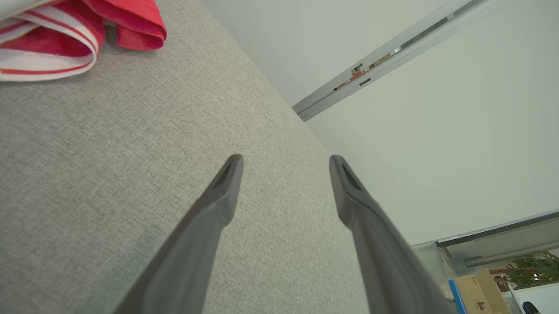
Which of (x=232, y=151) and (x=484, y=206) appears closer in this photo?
(x=232, y=151)

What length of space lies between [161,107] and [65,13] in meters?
0.084

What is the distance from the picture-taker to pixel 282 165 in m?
0.284

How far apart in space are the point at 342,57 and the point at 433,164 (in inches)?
20.94

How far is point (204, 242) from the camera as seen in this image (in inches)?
2.69

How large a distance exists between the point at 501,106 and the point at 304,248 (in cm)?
77.4

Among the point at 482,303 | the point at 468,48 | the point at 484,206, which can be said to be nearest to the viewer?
the point at 468,48

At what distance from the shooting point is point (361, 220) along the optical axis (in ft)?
0.234

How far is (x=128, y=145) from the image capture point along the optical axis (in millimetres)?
150

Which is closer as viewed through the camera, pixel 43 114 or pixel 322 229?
pixel 43 114

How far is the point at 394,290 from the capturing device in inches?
2.09

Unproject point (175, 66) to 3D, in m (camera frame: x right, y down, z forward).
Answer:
(-0.106, -0.093, 0.213)

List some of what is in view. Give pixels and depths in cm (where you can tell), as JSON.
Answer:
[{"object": "cardboard box", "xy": [475, 289], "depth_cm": 157.4}, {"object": "plant", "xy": [526, 267]}]

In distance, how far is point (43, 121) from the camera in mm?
119

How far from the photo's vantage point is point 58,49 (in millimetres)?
130

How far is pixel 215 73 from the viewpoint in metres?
0.259

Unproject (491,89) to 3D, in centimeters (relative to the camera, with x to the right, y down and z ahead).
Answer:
(61.3, -19.5, 58.1)

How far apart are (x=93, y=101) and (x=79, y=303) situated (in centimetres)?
12.4
